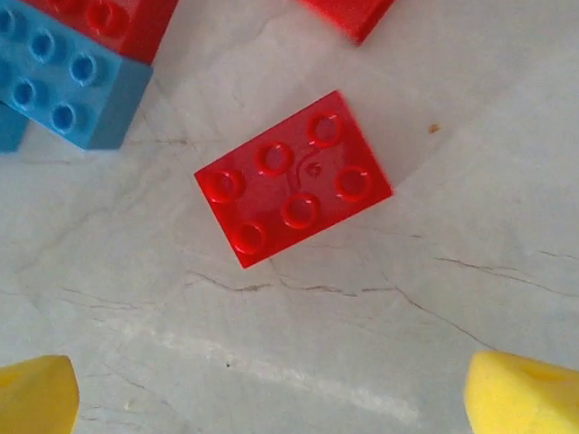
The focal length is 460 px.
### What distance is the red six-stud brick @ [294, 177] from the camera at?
12.6 centimeters or so.

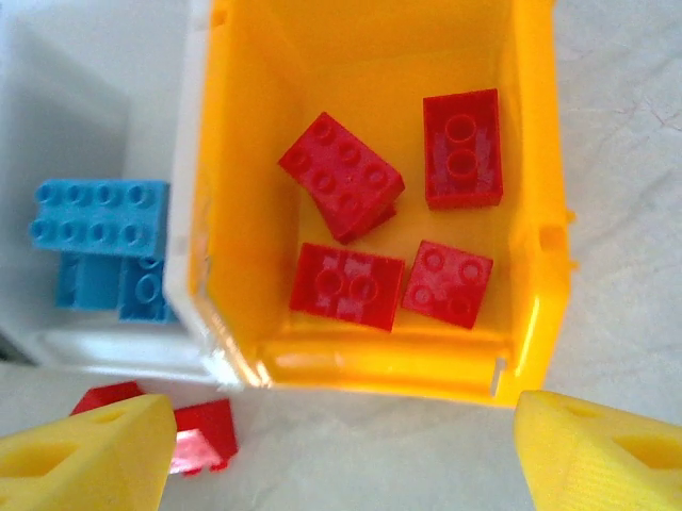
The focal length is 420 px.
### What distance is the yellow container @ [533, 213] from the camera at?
12.2 centimeters or so.

